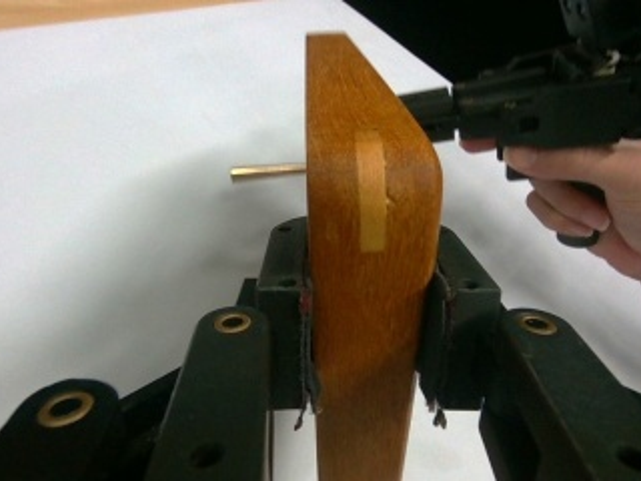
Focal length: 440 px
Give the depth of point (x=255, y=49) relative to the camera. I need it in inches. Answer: I'd say 15.2 in.
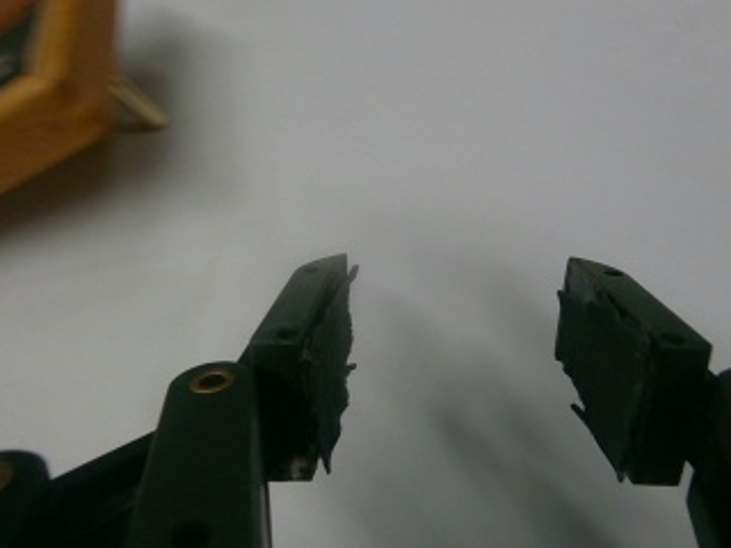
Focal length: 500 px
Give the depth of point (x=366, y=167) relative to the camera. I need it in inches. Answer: I'd say 7.6 in.
